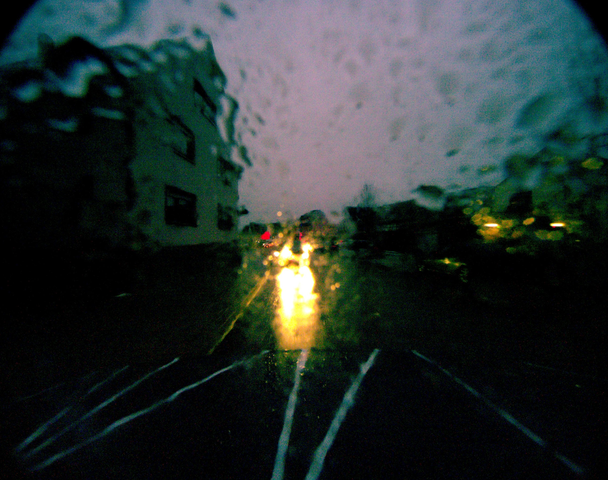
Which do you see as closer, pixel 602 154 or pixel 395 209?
pixel 602 154

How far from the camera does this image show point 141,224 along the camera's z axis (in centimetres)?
665

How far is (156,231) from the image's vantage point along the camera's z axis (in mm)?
7222

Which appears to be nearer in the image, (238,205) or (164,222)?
(164,222)

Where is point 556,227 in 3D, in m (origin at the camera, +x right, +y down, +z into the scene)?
(14.46, -0.86, 12.26)

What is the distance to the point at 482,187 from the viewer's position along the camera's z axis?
3939cm

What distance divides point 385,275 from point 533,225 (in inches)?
370

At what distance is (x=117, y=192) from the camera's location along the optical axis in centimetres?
645

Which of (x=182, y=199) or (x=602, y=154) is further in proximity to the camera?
(x=182, y=199)

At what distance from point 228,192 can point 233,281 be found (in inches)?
260

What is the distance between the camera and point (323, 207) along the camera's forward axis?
1256 inches

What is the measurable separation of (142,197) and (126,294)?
2.97m

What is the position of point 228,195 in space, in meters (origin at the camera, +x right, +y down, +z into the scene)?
(-4.68, -2.85, 13.07)

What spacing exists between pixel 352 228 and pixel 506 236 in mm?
60899

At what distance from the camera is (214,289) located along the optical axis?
7446mm

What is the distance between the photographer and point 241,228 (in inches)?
550

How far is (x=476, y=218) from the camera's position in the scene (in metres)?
11.8

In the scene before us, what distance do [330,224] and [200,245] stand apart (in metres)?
65.2

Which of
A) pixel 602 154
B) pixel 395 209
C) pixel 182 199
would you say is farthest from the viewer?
pixel 395 209

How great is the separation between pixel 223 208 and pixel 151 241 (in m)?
5.61

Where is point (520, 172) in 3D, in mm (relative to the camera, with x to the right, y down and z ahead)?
(21801, -7086, 21639)

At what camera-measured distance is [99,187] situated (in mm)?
6516

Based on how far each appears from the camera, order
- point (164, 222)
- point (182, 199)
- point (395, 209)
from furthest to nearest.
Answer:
point (395, 209), point (182, 199), point (164, 222)
